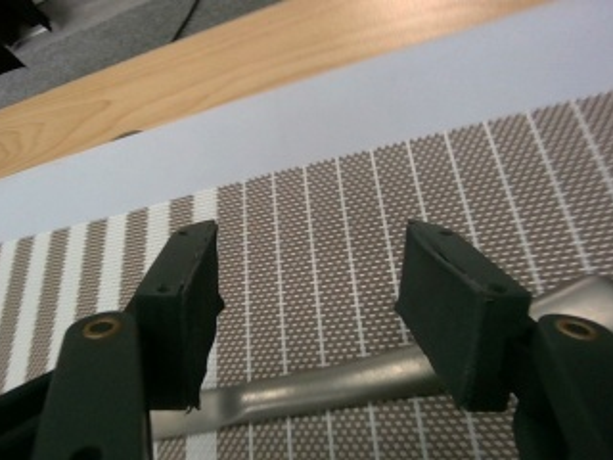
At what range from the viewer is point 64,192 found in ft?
0.661

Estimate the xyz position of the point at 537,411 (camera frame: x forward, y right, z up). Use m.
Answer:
(0.068, 0.036, -0.028)

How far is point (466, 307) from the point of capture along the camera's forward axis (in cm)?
7.6

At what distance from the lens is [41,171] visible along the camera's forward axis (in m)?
0.214

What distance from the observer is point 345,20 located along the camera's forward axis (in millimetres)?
212

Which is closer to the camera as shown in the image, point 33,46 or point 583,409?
point 583,409

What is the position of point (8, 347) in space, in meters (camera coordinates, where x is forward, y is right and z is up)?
(0.174, -0.132, -0.052)

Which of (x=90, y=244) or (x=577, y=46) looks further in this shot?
(x=90, y=244)

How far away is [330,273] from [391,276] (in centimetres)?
2.0

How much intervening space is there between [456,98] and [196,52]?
15.9 centimetres

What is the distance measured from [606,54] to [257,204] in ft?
0.421

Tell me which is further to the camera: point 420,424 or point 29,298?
point 29,298

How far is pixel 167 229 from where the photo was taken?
0.562ft

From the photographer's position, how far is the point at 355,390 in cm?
12.2

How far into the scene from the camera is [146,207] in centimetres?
18.0

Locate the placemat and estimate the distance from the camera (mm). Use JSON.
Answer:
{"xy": [330, 221], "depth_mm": 150}

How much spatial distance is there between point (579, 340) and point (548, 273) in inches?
2.53

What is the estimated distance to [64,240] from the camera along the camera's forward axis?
0.617 ft
